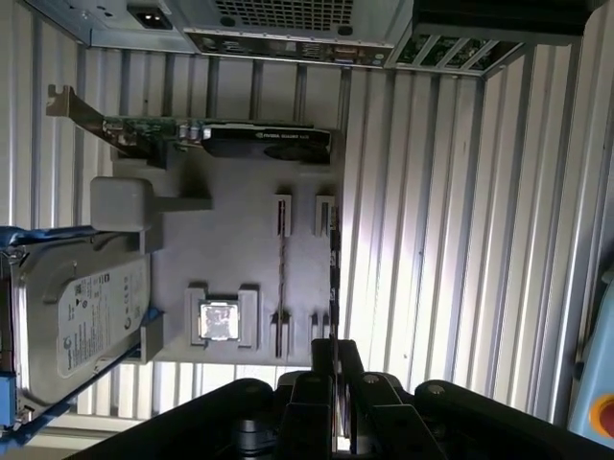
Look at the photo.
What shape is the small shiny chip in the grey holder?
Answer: The chip is roughly square.
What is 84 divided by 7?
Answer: 84 divided by 7 is 12.
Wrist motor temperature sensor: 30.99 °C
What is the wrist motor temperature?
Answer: 30.99 °C
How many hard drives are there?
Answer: There is one hard drive.
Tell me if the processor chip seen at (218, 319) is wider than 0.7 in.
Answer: yes
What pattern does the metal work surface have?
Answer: Parallel ridges and grooves
